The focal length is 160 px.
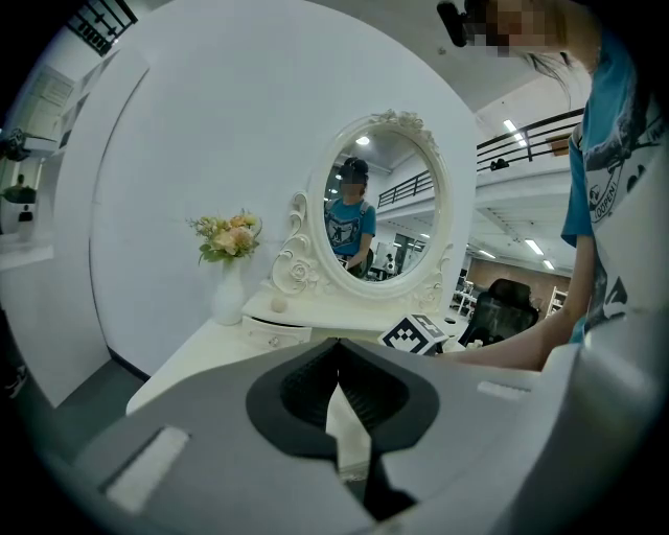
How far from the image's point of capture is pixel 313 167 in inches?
17.58

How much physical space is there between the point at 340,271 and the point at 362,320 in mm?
166

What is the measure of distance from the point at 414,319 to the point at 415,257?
0.434 meters

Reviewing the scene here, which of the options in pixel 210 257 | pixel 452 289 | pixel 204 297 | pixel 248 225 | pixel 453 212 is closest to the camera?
pixel 210 257

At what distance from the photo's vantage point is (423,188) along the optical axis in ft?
1.798

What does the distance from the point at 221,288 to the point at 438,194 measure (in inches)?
32.66

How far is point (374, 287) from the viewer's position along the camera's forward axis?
1.744 feet

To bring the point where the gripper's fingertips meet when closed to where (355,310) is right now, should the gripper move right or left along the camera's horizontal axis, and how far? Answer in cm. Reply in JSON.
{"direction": "right", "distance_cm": 5.5}

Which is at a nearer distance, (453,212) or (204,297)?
(204,297)

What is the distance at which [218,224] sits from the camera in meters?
0.339

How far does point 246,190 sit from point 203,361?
480mm

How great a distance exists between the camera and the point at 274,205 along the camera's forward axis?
1.500 feet

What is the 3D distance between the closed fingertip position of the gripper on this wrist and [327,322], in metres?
0.310

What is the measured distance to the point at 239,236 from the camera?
1.167ft

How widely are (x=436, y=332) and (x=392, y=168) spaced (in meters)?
0.555

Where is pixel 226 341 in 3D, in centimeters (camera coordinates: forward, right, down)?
(32.8, -28.1, 19.5)

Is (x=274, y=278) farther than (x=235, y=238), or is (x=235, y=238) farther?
(x=274, y=278)

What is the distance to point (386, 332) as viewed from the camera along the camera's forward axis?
230 millimetres

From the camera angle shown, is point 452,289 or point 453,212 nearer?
point 453,212

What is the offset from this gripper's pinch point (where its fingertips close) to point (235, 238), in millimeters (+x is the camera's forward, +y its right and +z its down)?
(239, -260, -117)

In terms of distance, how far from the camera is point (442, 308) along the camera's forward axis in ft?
2.090

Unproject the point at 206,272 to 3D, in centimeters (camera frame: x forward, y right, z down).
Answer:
(44.8, -44.7, 2.6)

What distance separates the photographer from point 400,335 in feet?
0.698

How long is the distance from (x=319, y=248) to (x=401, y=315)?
15.69 inches

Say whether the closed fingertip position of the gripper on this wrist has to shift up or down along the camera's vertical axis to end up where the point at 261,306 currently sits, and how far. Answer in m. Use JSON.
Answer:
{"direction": "down", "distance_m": 0.059}

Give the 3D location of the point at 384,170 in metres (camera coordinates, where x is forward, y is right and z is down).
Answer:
(0.510, 0.169, -0.340)

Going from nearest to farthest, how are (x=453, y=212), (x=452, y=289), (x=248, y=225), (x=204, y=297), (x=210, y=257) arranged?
(x=210, y=257) → (x=248, y=225) → (x=204, y=297) → (x=453, y=212) → (x=452, y=289)
